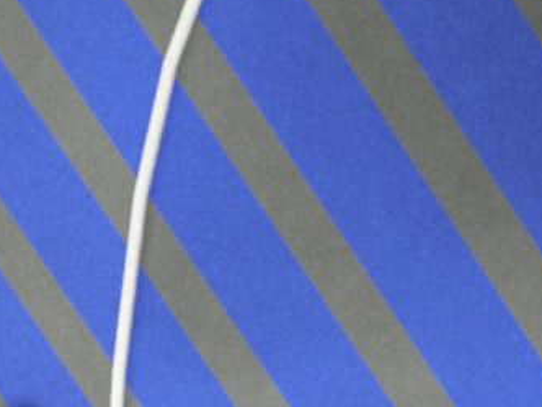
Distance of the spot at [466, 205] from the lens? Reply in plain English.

5.8 inches from the camera.

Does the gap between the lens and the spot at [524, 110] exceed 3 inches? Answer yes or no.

Yes.

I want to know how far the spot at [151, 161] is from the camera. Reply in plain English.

Around 6.4 inches.

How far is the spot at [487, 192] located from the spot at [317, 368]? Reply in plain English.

Roughly 2.3 inches.

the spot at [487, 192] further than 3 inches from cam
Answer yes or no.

Yes.

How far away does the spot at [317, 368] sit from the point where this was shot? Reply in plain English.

6.3 inches or so.

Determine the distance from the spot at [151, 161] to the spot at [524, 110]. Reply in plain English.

Just about 3.4 inches.

